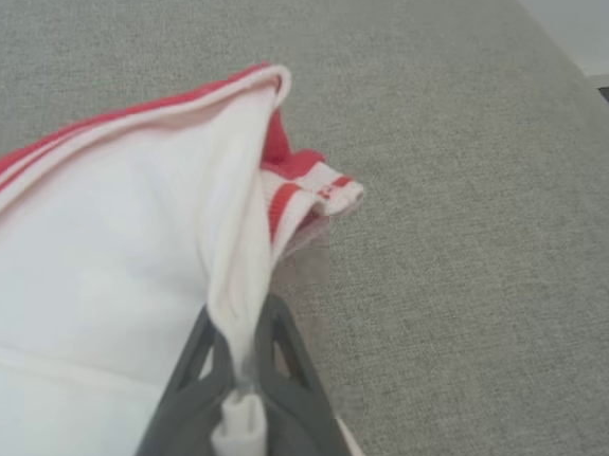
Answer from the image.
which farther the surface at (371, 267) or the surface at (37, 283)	The surface at (371, 267)
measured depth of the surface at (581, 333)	175 mm
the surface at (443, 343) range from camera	168 mm
